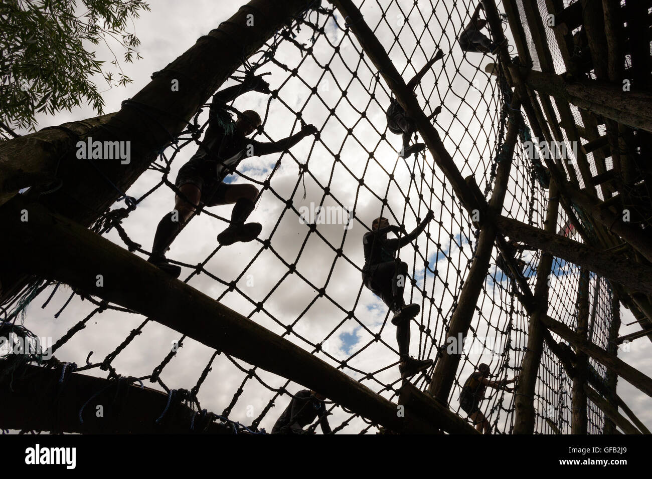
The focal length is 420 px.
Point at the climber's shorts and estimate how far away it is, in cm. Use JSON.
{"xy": [202, 180], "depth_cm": 355.6}
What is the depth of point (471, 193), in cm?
499.3
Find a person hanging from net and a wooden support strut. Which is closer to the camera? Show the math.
Person hanging from net: pixel (216, 168), depth ~ 358.4 cm
Wooden support strut: pixel (475, 273), depth ~ 467.3 cm
Comparison: 358.4 < 467.3
Closer: person hanging from net
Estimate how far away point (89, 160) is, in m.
2.00
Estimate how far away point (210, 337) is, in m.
2.17
